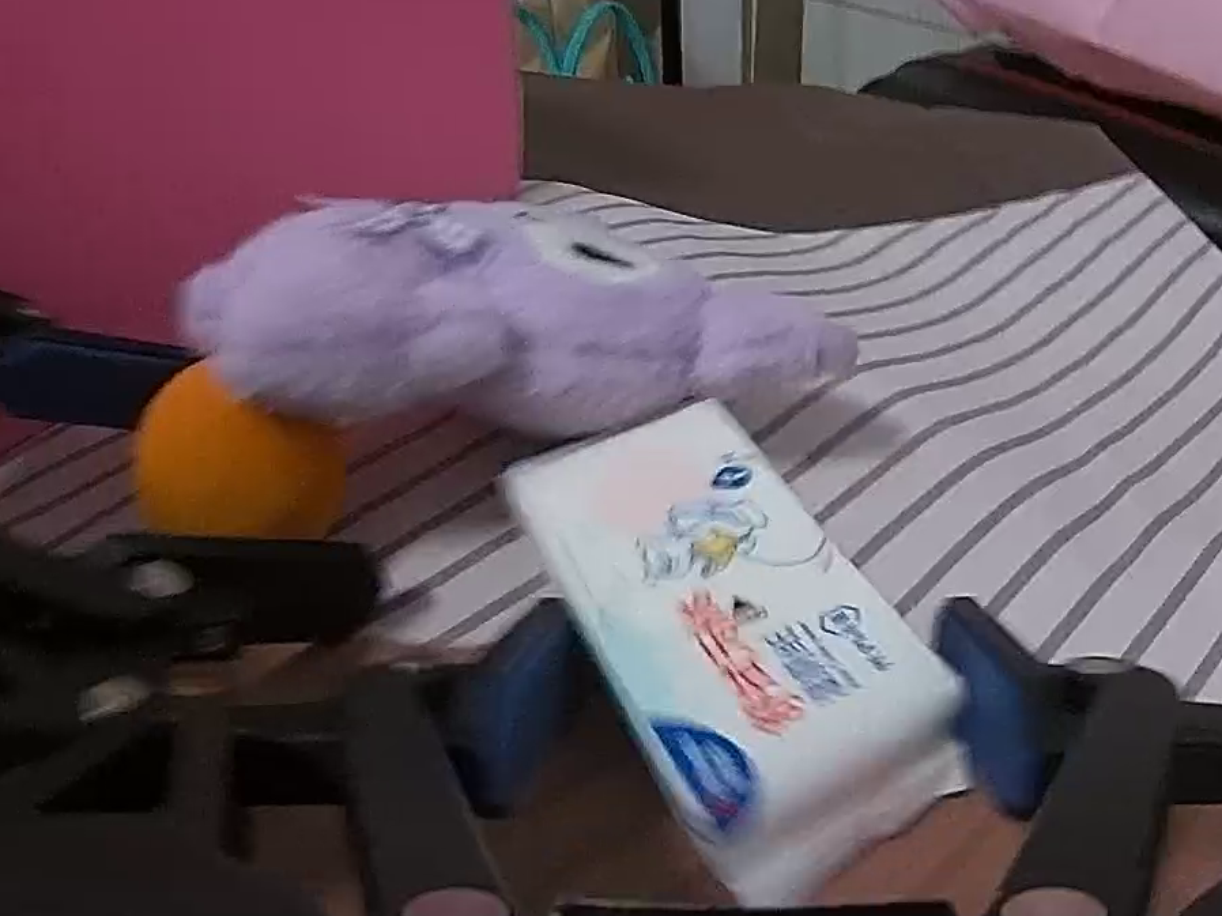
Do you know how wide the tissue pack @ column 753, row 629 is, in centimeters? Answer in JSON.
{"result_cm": 4}

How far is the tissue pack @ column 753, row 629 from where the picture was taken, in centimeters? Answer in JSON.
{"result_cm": 13}

